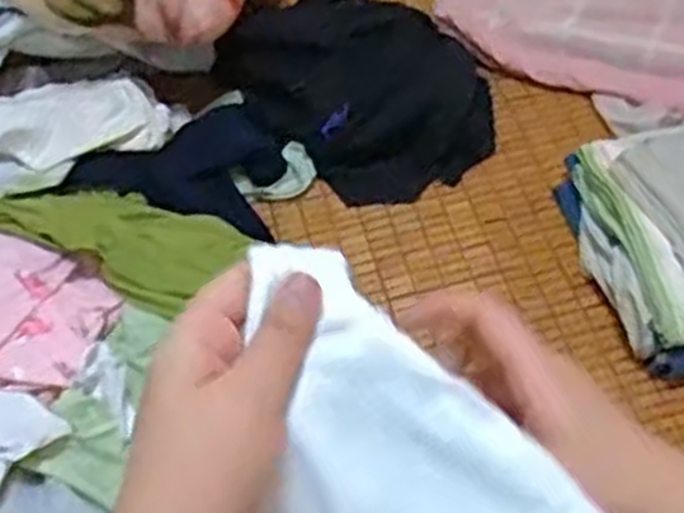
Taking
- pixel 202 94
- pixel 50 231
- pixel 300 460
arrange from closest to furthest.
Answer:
1. pixel 300 460
2. pixel 50 231
3. pixel 202 94

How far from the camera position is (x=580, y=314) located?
102.3cm

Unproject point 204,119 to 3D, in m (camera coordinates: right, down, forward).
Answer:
(-0.163, -0.162, 1.152)

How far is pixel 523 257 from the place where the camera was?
3.595 feet

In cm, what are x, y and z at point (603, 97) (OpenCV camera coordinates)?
(32.5, -19.8, 120.0)

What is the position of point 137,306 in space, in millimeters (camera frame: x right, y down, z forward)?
(-221, 54, 1065)

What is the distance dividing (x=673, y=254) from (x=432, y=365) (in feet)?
2.163

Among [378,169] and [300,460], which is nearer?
[300,460]

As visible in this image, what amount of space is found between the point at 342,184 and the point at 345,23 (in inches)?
9.27

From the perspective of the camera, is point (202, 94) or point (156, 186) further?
point (202, 94)

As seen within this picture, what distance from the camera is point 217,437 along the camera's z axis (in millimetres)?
330

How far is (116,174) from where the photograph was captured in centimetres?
110.3

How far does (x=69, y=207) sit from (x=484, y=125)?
497 mm

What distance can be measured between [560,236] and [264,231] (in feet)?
1.103

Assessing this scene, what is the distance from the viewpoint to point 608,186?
1.038m

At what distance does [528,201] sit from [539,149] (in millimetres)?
82

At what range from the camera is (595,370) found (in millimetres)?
984

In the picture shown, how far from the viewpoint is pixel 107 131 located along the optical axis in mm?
1122

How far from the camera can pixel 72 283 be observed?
1.053 metres

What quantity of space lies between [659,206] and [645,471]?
0.656 meters

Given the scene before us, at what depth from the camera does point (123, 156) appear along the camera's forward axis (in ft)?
3.638

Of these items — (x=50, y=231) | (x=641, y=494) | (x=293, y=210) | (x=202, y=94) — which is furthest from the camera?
(x=202, y=94)

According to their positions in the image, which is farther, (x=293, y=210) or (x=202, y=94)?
(x=202, y=94)
